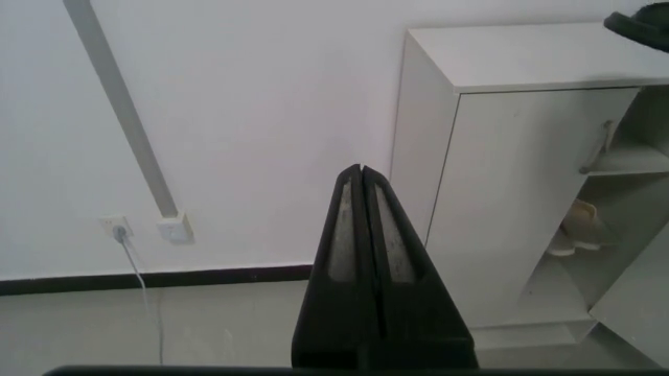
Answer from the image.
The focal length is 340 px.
Prompt: Is point (323,156) less than 200 centimetres from the camera? Write 1 for yes and 0 for no.
Response: 1

Prompt: depth from camera for the cabinet located at (523,63)
Response: approximately 44.5 centimetres

Prompt: Distance between the cabinet located at (523,63) and point (114,230) please
Response: approximately 97.3 centimetres

Prompt: i need the depth for point (111,70)
Response: approximately 63.6 centimetres

Prompt: Checking: how far is point (457,78) from my camera right now?
Response: approximately 41.7 centimetres

